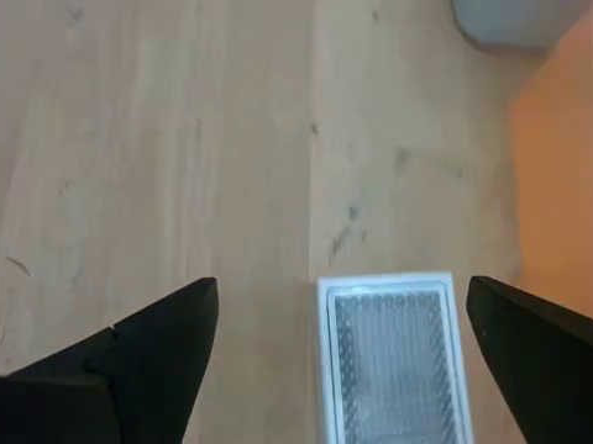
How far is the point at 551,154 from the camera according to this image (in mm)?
194

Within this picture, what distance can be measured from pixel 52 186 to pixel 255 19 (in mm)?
136

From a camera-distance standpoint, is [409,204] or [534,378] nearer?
[534,378]

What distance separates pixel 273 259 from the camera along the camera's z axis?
0.637 ft

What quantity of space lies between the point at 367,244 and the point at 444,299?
0.04 meters

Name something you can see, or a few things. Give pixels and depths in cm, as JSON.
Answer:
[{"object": "small white-edged picture card", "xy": [388, 358], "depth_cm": 17.5}]

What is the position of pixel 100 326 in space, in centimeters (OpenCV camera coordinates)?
(-8.6, 4.6, 17.6)

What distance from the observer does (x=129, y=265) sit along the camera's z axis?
0.601 ft

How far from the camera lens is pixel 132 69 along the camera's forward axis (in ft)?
0.67

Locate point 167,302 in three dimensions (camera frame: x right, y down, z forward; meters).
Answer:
(-0.028, 0.018, 0.087)

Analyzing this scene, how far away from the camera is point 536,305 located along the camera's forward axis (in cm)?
8.3

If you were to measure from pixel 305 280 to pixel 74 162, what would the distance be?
12.3 cm

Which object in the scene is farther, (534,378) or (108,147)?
(108,147)

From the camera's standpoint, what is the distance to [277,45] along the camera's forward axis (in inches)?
8.67

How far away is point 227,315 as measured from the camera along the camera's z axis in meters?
0.18

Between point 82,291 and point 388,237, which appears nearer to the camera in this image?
point 82,291

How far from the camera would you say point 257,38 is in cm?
21.9

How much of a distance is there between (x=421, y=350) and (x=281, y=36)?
179mm
